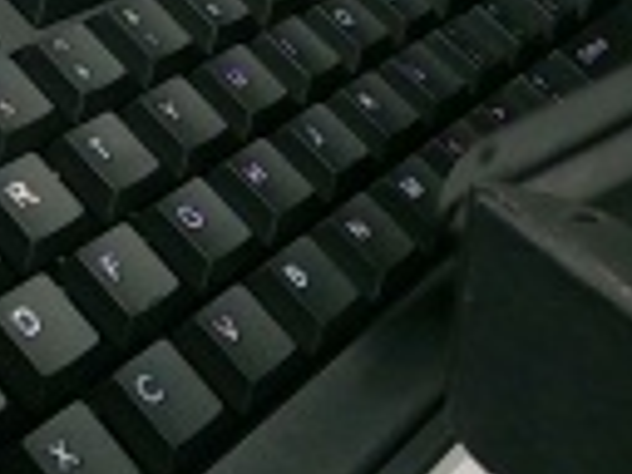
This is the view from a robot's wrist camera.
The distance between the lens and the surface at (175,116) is 195 mm.
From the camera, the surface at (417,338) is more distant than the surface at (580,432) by 108 mm.
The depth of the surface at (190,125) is 195 mm.
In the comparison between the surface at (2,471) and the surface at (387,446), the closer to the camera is the surface at (2,471).
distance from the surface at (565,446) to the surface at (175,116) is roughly 119 mm
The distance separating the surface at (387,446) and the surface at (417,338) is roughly 23 mm.
